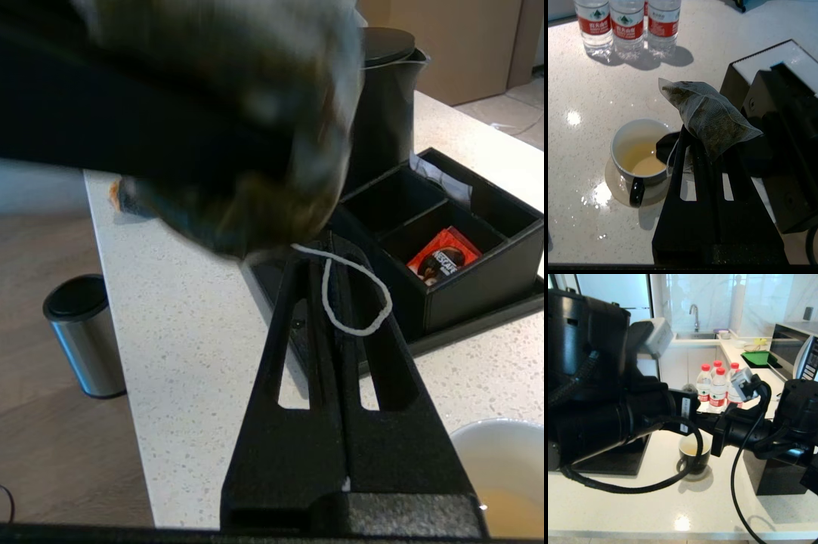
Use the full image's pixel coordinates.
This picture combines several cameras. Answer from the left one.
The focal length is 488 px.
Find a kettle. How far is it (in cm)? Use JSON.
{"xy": [386, 99], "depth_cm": 47.7}
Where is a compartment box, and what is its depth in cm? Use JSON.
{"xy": [465, 250], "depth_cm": 42.7}
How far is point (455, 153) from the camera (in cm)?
67.5
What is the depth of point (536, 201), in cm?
56.2
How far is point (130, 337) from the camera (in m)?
0.479
